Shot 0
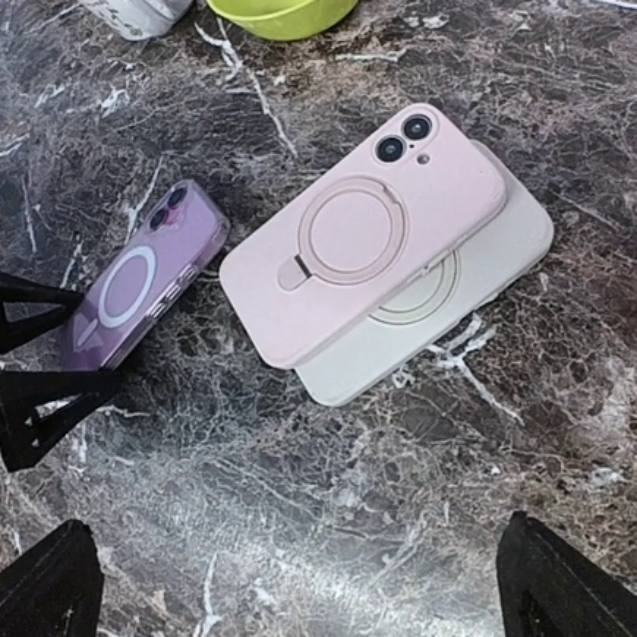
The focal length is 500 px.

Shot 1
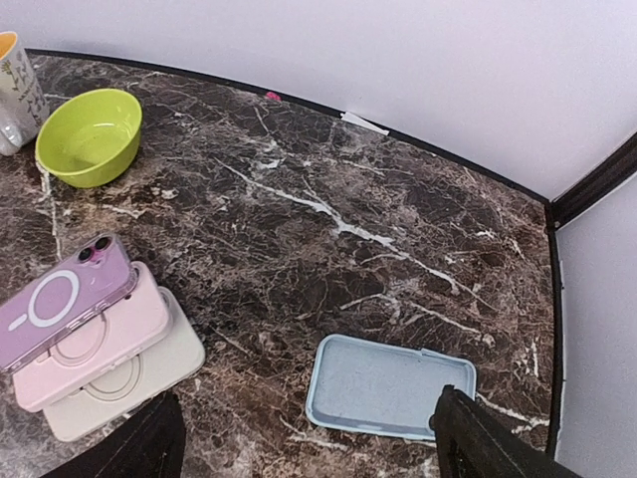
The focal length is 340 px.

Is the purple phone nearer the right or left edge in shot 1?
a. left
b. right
a
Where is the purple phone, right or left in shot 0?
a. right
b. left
b
